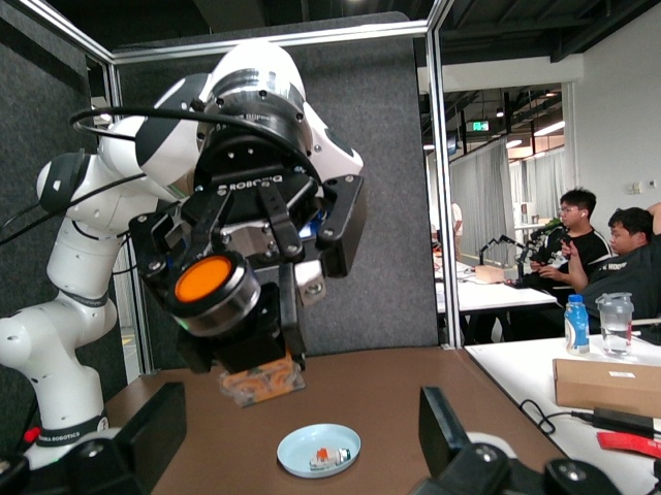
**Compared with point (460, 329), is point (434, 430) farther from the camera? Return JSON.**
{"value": false}

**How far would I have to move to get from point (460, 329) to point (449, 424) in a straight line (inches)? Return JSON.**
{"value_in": 57.6}

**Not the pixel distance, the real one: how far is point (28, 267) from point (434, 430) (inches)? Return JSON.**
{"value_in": 49.9}

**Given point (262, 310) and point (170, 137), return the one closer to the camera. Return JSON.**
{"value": "point (262, 310)"}

